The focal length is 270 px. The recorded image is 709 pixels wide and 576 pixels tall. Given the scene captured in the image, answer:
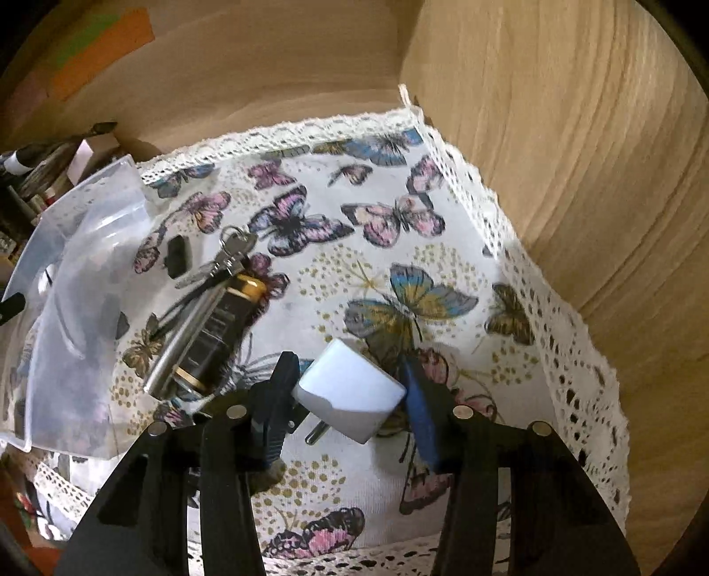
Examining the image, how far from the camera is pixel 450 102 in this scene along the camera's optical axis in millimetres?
172

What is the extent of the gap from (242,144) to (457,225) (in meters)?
0.248

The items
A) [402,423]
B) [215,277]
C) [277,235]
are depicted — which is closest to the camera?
[402,423]

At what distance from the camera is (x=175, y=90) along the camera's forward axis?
23.8 centimetres

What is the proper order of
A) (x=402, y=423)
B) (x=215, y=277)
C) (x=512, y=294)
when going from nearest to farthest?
(x=402, y=423) → (x=512, y=294) → (x=215, y=277)

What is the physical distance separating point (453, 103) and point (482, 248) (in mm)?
122

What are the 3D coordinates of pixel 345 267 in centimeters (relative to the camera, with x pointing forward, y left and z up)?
(17.4, 0.2, 1.7)

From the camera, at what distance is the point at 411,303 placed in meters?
0.155

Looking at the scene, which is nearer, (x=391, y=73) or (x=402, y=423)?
(x=402, y=423)

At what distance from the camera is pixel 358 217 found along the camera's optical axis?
0.200 m

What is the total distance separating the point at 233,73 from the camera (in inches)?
9.63

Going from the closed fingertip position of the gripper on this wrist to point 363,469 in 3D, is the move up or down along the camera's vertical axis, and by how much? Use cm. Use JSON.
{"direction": "down", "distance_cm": 4.3}

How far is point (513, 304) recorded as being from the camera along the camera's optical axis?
0.135m

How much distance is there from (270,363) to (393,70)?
0.368 m

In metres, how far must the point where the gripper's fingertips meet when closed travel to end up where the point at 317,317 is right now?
0.039

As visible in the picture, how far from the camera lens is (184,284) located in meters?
0.175

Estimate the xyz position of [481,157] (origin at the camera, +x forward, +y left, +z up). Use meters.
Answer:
(0.156, -0.092, 0.094)

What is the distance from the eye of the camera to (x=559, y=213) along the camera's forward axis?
0.099 metres

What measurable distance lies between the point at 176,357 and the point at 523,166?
0.225 metres

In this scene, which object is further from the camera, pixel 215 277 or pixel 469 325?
pixel 215 277

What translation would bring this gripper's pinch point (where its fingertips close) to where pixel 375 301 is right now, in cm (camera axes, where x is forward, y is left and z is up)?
(2.9, -1.5, 3.2)

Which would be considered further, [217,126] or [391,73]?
[217,126]

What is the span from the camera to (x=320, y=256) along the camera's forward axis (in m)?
0.181

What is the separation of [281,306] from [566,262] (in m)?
0.159

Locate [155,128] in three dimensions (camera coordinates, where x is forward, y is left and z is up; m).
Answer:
(0.273, 0.284, 0.246)

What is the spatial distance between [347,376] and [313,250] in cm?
10.7

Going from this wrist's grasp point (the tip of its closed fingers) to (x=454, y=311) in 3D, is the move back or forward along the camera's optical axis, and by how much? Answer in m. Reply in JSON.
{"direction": "forward", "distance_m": 0.019}
